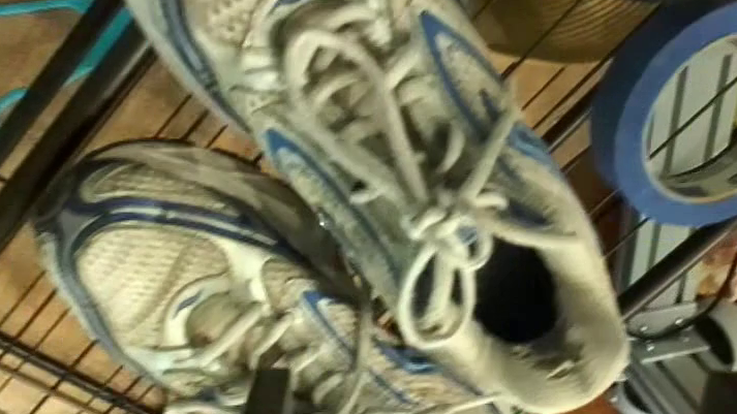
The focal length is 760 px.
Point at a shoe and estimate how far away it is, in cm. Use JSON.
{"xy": [314, 32], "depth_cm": 23.9}
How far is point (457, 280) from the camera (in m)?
0.263
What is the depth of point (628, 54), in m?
0.334
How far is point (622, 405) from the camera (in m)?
0.936
